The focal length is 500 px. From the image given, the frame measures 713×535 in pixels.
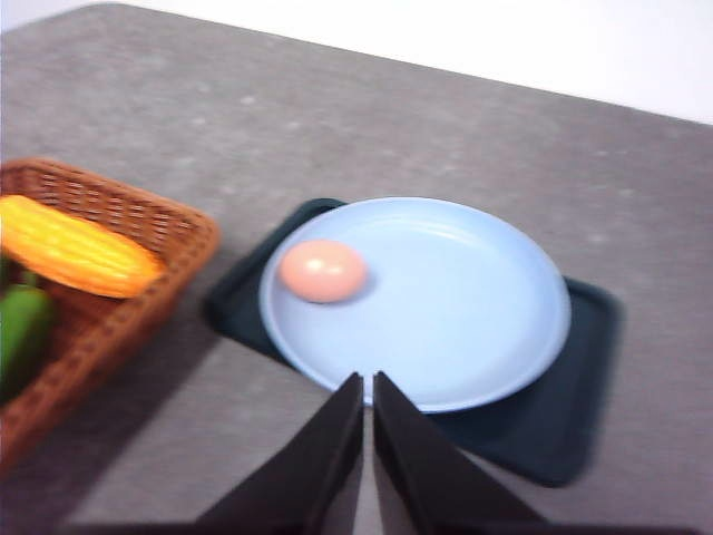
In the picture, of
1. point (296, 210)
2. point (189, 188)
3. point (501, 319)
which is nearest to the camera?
point (501, 319)

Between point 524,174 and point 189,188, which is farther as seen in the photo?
point 524,174

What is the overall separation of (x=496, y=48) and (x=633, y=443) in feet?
1.69

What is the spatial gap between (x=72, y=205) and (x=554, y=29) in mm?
550

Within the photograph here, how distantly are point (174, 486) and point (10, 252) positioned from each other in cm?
19.8

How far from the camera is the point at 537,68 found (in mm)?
637

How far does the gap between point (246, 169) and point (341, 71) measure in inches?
10.02

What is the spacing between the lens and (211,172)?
1.593 feet

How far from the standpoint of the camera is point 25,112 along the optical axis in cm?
55.9

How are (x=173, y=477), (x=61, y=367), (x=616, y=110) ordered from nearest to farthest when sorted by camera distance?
(x=61, y=367) < (x=173, y=477) < (x=616, y=110)

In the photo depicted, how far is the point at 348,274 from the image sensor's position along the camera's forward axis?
335 mm

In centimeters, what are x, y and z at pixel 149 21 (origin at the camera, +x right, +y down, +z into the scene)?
(-33.2, -37.6, 77.8)

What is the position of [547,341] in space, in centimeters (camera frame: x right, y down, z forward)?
(11.1, 4.6, 30.9)

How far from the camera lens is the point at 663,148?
54.8 centimetres

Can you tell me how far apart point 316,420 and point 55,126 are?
0.57 meters

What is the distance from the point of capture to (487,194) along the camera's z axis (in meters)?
0.48

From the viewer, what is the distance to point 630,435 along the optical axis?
0.30 m

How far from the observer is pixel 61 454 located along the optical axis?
0.910ft

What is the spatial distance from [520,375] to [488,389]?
0.02 m

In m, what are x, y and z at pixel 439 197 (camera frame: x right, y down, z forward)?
(0.068, -0.064, 0.468)

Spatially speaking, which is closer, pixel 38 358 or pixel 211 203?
pixel 38 358

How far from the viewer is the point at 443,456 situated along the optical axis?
83 millimetres

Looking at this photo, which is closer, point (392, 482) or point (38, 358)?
point (392, 482)
